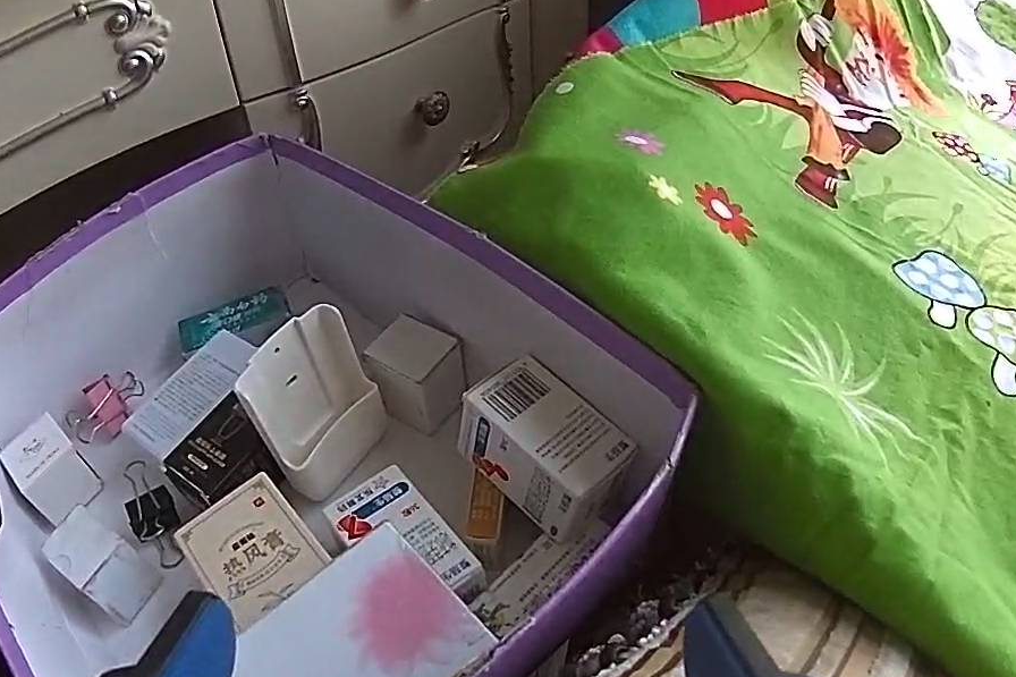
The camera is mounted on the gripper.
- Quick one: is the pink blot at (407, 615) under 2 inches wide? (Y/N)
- Y
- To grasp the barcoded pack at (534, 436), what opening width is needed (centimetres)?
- roughly 7.3 centimetres
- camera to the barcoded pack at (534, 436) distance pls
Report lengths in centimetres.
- I'd estimate 28.4 centimetres.
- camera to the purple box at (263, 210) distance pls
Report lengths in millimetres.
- 408 millimetres.
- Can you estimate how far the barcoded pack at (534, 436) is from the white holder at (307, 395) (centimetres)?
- Around 11.6 centimetres.
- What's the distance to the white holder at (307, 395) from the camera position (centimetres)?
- Somewhere near 33.2 centimetres.
